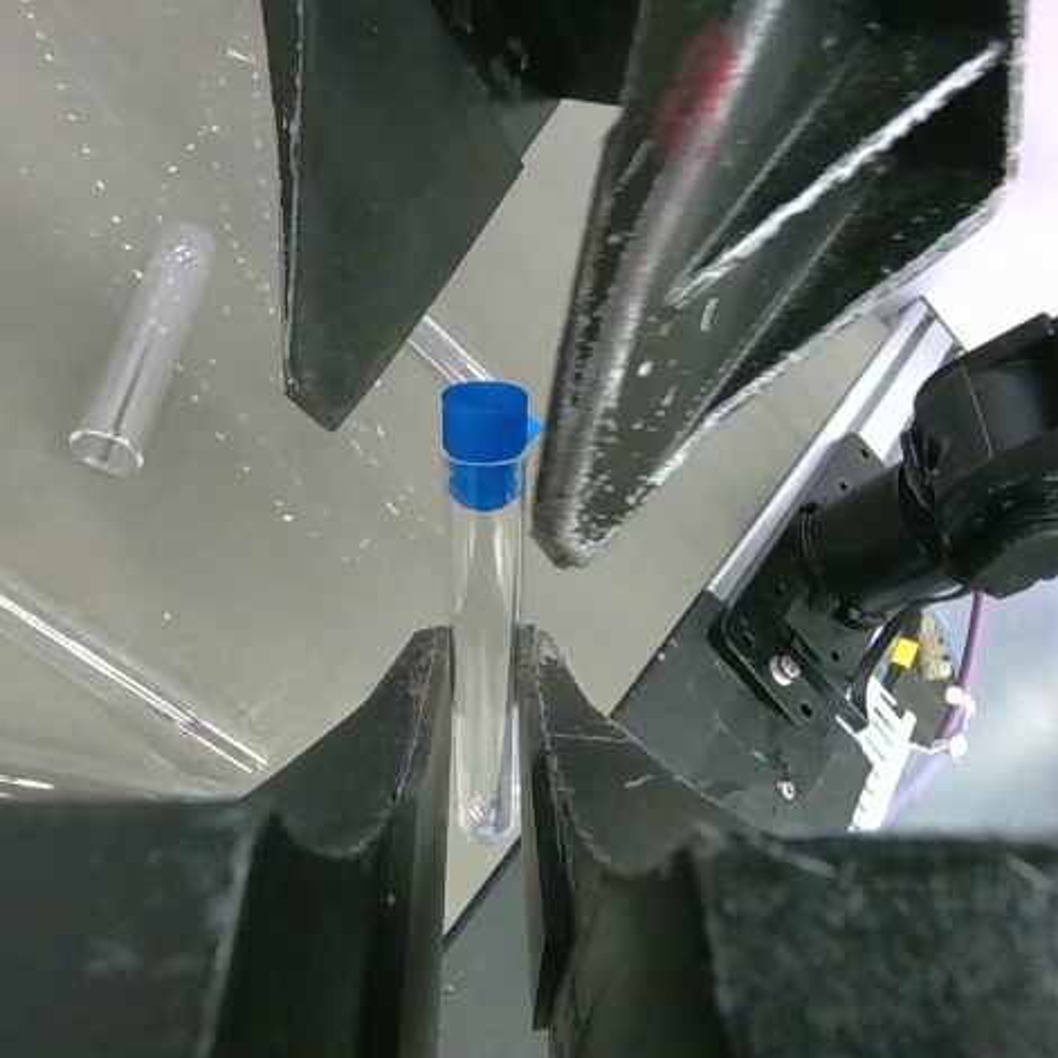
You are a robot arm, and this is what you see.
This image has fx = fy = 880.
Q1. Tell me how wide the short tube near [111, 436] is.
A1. 0.8 in

